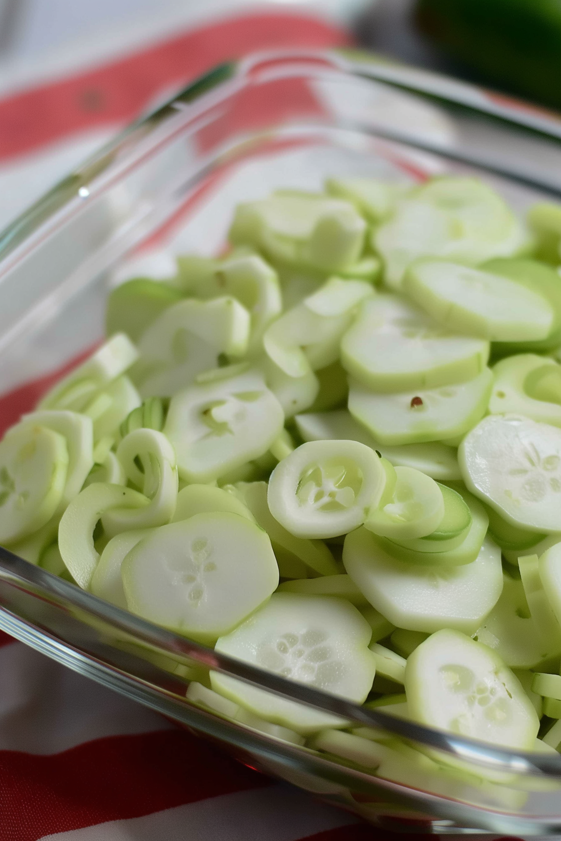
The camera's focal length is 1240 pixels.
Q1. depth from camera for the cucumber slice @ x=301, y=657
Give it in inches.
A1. Looks like 13.0 inches.

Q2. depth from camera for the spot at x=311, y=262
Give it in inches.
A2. Looks like 17.0 inches.

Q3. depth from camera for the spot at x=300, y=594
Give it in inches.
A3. Looks like 13.4 inches.

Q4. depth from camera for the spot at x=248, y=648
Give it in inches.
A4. Looks like 12.9 inches.

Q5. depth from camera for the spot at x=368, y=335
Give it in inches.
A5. Looks like 15.4 inches.

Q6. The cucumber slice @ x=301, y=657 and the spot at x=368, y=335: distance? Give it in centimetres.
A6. About 11.0 centimetres.

